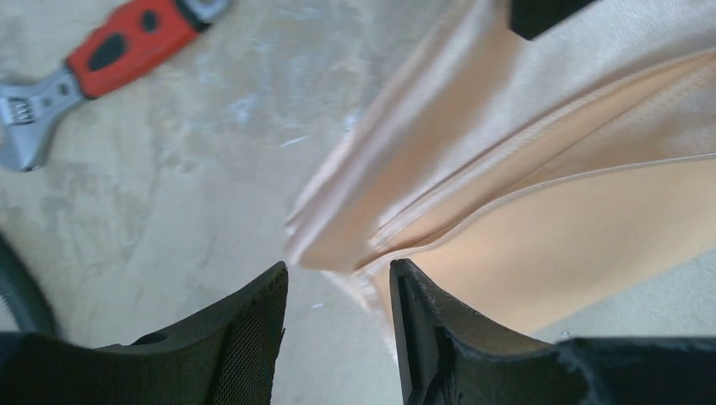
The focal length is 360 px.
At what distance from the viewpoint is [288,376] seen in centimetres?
28.3

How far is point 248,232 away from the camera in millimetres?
248

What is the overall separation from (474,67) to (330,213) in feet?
0.377

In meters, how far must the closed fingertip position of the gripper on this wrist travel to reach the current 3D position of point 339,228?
0.080

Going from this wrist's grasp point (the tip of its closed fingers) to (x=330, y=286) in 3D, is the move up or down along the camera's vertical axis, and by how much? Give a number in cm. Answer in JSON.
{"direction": "down", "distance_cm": 2.9}

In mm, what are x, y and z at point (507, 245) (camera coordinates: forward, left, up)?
(201, -80, -22)

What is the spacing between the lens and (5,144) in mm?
269

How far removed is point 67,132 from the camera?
26.6 centimetres

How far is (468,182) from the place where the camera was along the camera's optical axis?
0.196 metres

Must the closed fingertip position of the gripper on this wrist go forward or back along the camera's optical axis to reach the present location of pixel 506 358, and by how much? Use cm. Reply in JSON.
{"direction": "back", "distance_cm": 10.6}

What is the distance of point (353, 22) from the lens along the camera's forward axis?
0.611ft

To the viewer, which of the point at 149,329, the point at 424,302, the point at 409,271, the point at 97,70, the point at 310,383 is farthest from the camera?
the point at 149,329

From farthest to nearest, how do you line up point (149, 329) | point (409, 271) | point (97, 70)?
1. point (149, 329)
2. point (97, 70)
3. point (409, 271)

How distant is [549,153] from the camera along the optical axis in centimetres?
17.8

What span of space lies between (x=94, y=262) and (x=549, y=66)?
1.186 feet

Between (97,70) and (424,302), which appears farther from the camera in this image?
(97,70)

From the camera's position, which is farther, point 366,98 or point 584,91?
point 366,98

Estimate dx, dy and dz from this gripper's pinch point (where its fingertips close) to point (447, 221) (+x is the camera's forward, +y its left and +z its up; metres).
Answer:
(0.058, -0.055, 0.016)

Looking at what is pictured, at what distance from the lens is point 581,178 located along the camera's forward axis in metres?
0.178

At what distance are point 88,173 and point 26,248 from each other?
4.90 inches

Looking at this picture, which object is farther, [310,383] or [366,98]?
[310,383]

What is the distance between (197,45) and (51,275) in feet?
0.881

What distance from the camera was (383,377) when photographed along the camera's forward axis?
25.6cm

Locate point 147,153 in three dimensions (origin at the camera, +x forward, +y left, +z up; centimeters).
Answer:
(25.1, 15.1, 3.7)

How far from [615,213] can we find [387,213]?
0.382 ft

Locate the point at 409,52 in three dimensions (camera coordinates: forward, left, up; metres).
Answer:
(0.183, -0.024, 0.078)

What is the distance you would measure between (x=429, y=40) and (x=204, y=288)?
0.233m
